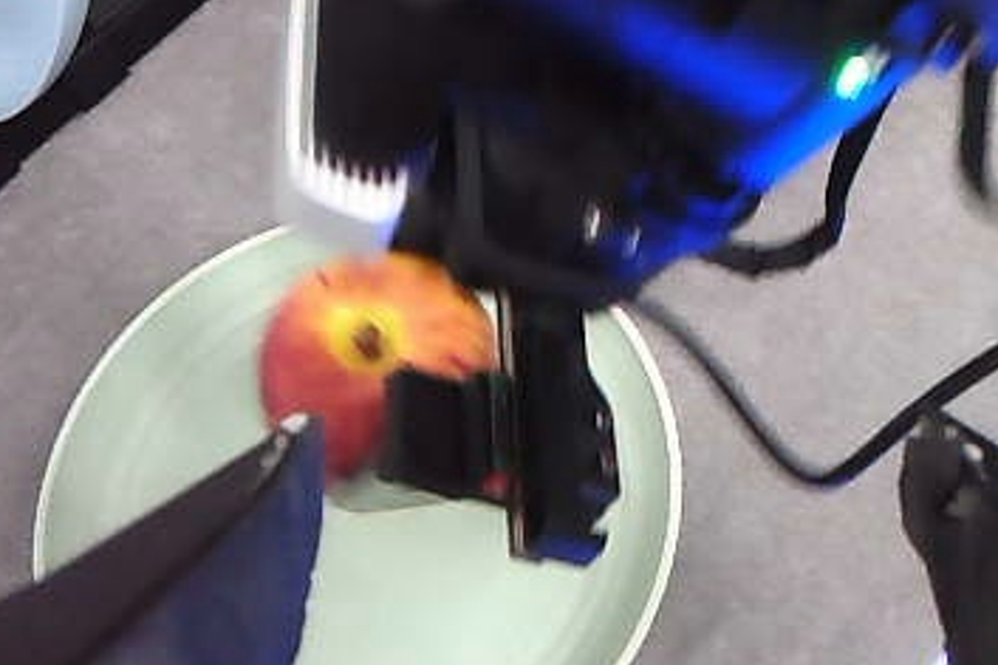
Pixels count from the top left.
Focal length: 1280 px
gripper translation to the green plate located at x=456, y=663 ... Left 0.049 m / down 0.200 m / forward 0.204 m.
